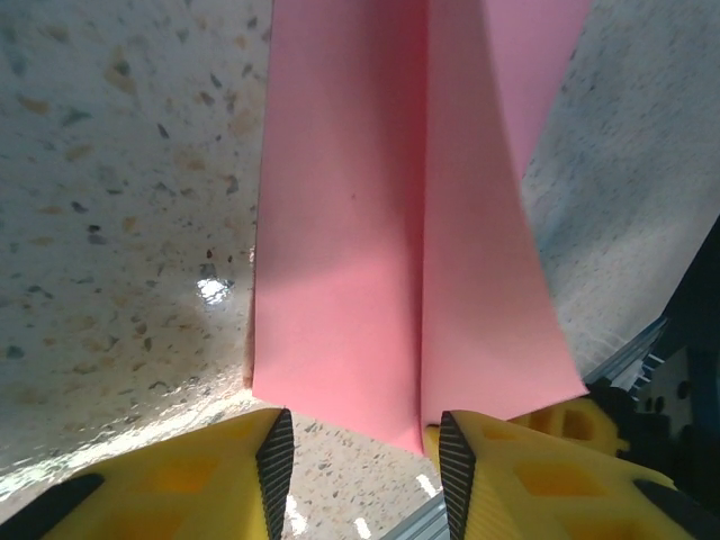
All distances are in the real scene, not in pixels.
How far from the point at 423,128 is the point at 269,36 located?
47 mm

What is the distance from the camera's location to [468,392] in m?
0.155

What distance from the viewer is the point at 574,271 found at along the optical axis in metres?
0.237

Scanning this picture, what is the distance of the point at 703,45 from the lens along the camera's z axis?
0.211m

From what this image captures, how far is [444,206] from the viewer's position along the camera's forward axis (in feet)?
0.400

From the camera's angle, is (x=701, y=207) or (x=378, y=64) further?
(x=701, y=207)

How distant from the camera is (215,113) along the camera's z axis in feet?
0.241

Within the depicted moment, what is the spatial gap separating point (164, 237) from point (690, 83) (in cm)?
26.8

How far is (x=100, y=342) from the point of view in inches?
3.08

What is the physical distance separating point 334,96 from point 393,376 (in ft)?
0.325

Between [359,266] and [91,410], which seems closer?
[91,410]

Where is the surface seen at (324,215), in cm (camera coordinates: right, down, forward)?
(-0.8, -1.2, 10.0)

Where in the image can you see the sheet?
[371,225]

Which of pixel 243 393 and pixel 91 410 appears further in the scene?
pixel 243 393

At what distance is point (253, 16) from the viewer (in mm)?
70

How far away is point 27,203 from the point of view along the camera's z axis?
62 mm

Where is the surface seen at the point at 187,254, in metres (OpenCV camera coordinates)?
(-0.032, -0.003, 0.082)

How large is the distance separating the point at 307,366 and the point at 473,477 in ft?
0.200
